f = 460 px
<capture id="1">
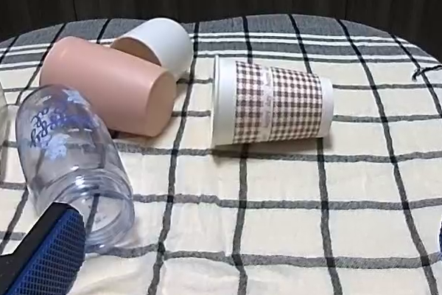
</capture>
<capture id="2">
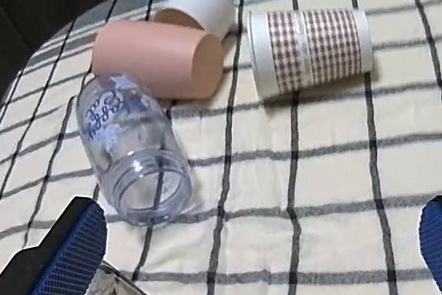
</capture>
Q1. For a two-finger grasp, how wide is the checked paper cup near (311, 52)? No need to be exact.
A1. 6 cm

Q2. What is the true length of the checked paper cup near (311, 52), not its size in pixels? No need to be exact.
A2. 9 cm

